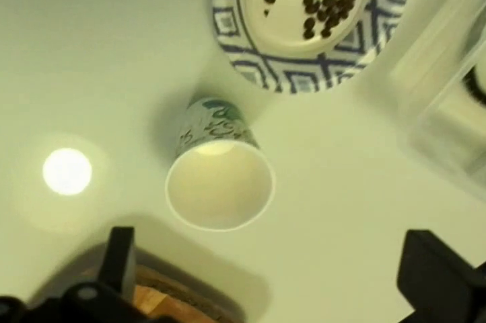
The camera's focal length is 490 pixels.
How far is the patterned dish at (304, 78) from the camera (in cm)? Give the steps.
Real size ≈ 14.7 cm
Opposite edges: (212, 23), (397, 23)
Size in pixels = 397 - 212 = 185 px
Depth = focal length * real size / size in pixels = 490 * 14.7 / 185 = 38.9 cm
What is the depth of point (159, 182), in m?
0.529
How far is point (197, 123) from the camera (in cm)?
42.7
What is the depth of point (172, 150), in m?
0.506
